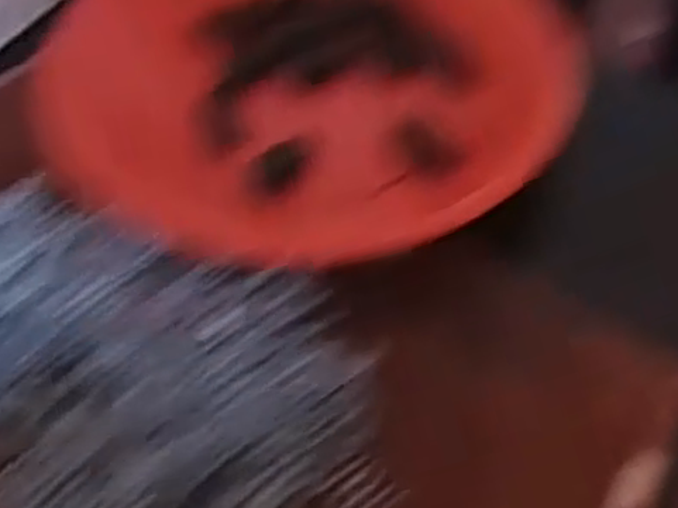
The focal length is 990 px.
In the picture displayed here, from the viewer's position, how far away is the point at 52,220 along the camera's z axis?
336mm

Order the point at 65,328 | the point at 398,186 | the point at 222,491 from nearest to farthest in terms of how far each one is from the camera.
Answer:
the point at 222,491
the point at 65,328
the point at 398,186

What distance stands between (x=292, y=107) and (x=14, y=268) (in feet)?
0.412

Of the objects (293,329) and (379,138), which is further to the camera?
(379,138)

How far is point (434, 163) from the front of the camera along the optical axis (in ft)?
1.197

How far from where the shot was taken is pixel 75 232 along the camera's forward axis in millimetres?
333

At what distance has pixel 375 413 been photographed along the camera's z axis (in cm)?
30.3

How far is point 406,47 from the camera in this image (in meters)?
0.407

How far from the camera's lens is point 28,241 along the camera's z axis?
0.332 m

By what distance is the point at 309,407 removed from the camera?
30.2cm

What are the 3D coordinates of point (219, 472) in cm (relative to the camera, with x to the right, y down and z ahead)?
(-3.6, 6.5, 29.2)

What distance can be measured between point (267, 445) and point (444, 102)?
16.2 centimetres

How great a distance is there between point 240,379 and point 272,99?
0.133 m

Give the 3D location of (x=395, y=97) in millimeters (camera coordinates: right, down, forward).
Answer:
(22, -62, 394)

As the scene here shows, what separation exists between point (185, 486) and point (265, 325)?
0.056 m

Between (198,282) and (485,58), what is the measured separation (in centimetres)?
15.6

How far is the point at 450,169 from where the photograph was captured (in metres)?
0.361

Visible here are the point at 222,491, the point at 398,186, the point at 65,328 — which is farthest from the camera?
the point at 398,186

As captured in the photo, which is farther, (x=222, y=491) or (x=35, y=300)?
(x=35, y=300)

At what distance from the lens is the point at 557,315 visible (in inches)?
13.27

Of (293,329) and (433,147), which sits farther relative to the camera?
(433,147)

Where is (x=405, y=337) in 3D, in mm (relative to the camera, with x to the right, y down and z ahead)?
(21, 27, 319)
